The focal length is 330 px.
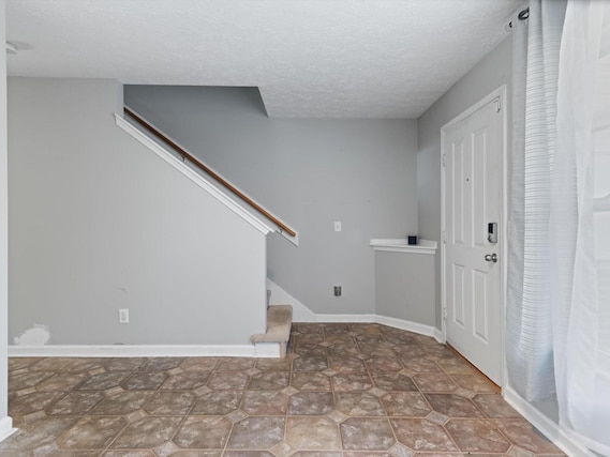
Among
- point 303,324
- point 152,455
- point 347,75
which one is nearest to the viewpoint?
point 152,455

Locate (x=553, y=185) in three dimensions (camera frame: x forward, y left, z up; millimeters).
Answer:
(1497, -1102, 190)

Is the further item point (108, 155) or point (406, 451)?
point (108, 155)

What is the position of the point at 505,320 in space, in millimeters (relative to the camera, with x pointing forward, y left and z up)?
(1963, -1170, -540)

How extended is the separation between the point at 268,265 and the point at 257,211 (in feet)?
2.05

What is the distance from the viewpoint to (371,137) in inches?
144

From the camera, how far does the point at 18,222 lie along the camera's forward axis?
101 inches

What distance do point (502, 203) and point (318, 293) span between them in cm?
207

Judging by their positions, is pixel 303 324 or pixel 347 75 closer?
pixel 347 75

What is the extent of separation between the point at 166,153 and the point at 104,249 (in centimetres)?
95

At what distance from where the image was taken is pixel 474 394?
6.96 feet

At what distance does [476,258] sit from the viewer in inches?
96.5

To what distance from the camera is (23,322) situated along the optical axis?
8.47ft

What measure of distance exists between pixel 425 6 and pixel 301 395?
2356mm

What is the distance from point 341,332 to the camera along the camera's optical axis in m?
3.30

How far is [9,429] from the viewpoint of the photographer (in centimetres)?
166

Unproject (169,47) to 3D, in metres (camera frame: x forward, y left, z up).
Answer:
(2.15, 0.91, 1.21)

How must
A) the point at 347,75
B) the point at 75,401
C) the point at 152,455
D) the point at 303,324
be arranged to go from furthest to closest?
the point at 303,324 → the point at 347,75 → the point at 75,401 → the point at 152,455

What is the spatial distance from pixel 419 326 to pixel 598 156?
7.72ft

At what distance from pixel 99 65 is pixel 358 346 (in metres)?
3.08

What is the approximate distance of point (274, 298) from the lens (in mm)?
3632

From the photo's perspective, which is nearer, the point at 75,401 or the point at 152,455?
the point at 152,455

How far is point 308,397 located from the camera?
2.05 m
